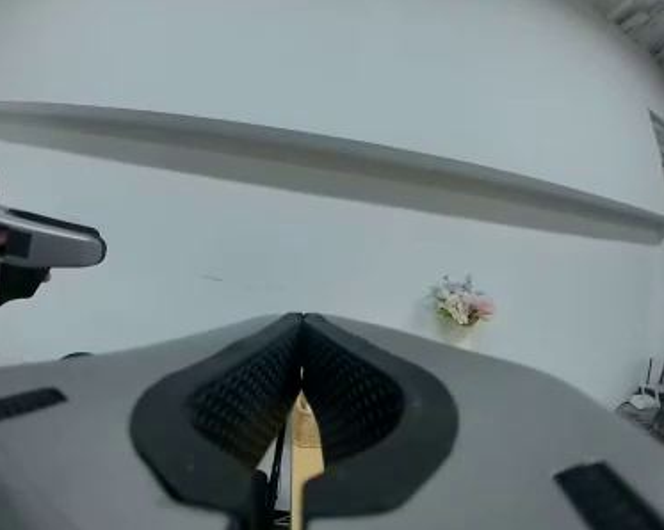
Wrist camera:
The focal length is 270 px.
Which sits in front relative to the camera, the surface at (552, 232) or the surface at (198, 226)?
The surface at (198, 226) is in front.
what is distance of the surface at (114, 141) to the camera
The surface at (114, 141) sits about 78 cm away.
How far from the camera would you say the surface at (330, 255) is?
It's 93 cm away.
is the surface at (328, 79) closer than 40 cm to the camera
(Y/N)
N
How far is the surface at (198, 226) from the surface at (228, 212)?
Close to 12 cm.
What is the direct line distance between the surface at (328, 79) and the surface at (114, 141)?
Close to 87 cm.
